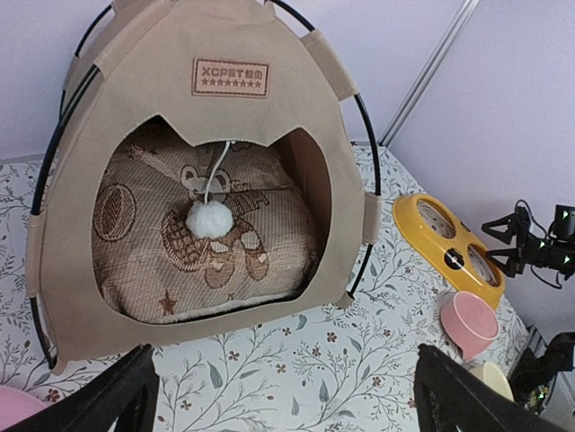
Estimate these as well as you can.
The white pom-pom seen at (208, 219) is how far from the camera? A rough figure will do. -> about 0.30 meters
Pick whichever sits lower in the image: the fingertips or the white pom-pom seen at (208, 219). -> the fingertips
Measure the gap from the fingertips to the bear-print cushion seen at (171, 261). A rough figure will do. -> about 0.22 meters
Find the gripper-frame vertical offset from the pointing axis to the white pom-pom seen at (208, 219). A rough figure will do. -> 0.05 meters down
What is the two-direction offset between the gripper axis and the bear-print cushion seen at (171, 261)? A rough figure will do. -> 0.11 meters left, then 0.08 meters down
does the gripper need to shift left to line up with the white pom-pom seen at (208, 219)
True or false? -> true
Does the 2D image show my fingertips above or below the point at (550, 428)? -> above
